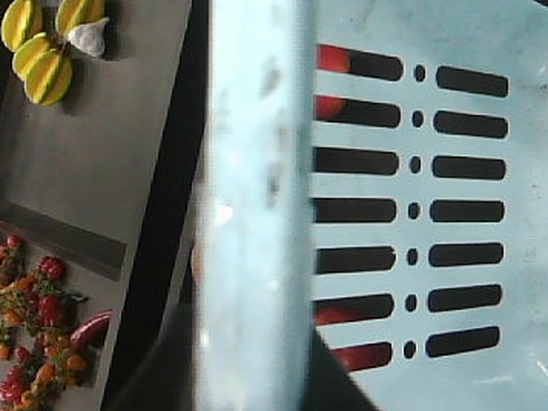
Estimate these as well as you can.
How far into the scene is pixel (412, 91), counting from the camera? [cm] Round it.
27
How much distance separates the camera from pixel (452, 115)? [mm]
288
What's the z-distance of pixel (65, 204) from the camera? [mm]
1184
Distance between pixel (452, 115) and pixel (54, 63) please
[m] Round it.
1.03
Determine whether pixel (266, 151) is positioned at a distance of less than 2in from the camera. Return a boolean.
false
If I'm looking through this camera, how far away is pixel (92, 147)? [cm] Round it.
115
